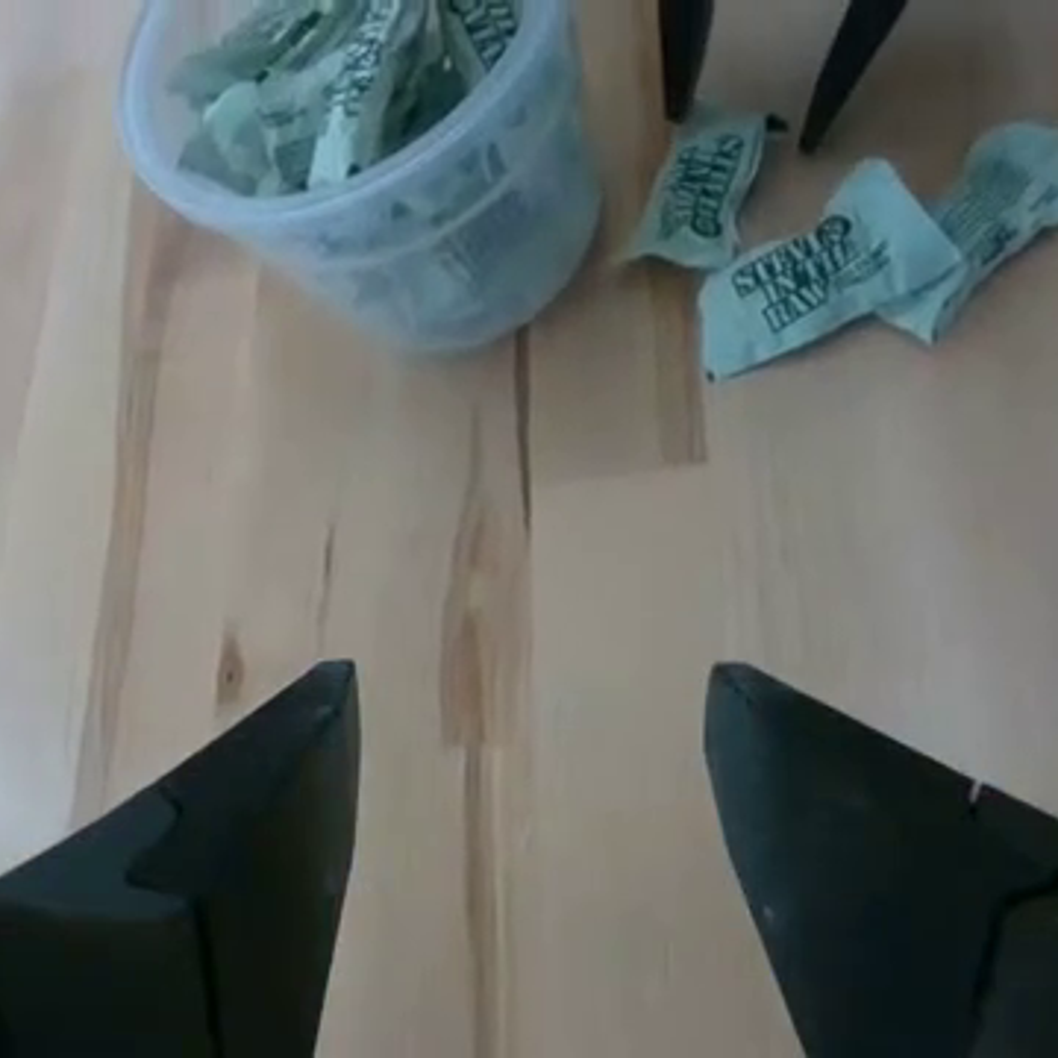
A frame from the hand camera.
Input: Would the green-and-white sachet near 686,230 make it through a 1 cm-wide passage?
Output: no
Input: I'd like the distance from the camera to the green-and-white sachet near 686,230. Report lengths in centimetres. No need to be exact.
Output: 24 cm
